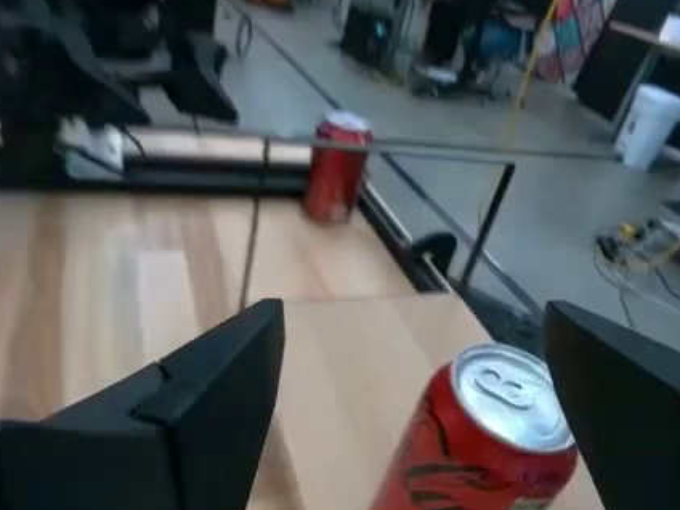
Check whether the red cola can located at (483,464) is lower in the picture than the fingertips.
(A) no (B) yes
(B)
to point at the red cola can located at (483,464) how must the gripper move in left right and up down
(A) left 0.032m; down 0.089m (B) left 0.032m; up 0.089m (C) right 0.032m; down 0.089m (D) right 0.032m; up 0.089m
(C)
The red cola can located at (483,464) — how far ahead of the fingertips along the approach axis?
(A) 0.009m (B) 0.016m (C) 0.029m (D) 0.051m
(D)
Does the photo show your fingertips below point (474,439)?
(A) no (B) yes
(A)
